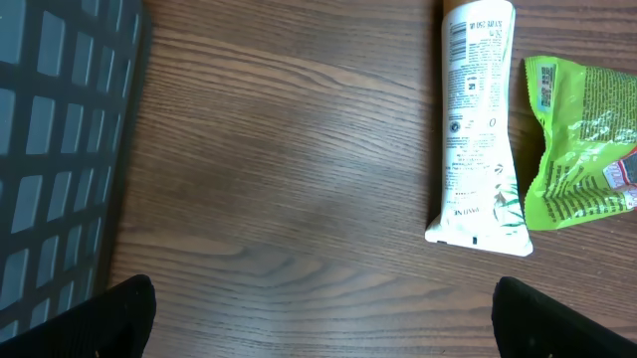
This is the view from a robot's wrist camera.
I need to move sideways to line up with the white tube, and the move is 11.8 centimeters right.
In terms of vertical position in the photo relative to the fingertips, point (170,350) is further down.
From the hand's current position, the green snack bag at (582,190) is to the right.
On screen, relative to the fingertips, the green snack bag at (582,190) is higher.
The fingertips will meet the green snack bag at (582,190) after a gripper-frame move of 20.7 centimeters right, 4.6 centimeters down and 15.3 centimeters forward.
